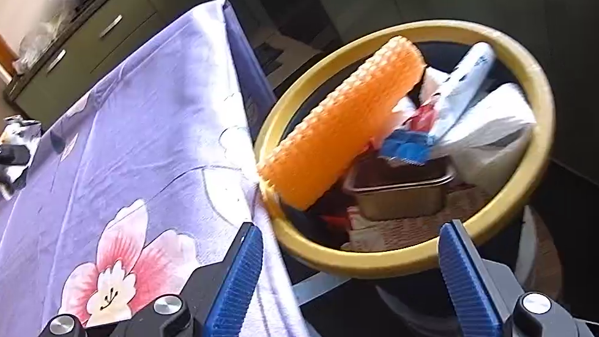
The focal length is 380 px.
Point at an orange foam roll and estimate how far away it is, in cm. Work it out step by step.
Location: (313, 157)
Edge pixels: (277, 192), (418, 51)
Apparent span = sqrt((418 - 277)^2 + (192 - 51)^2) = 199 px
True span: about 13.8 cm
Distance = focal length * true span / apparent span = 380 * 13.8 / 199 = 26.4 cm
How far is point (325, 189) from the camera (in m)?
0.263
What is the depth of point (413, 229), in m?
0.231
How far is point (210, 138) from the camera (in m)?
0.274
